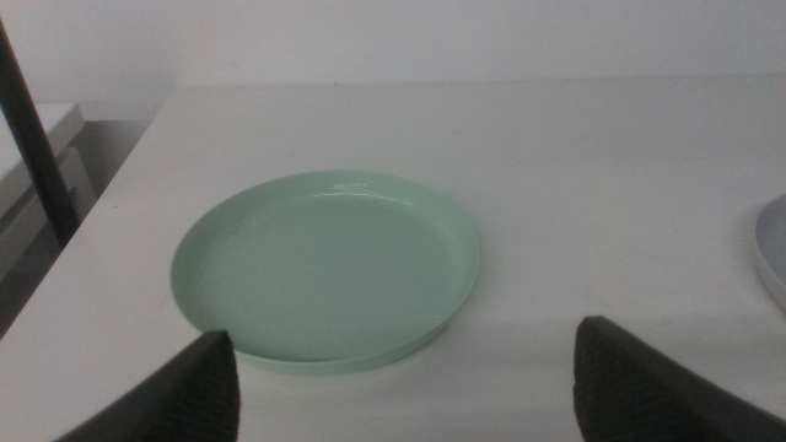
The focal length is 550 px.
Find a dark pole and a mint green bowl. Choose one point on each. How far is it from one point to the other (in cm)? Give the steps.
Dark pole: at (22, 120), depth ≈ 35.2 cm
Mint green bowl: at (326, 264), depth ≈ 34.7 cm
Offset across the image ≈ 21.3 cm
Depth offset = 35.2 − 34.7 = 0.5 cm
Total distance = √(offset across the image² + depth offset²) = √(21.3² + 0.5²) = 21.3 cm
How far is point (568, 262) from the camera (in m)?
0.347
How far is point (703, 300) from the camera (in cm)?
31.4
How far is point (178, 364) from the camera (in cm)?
9.8
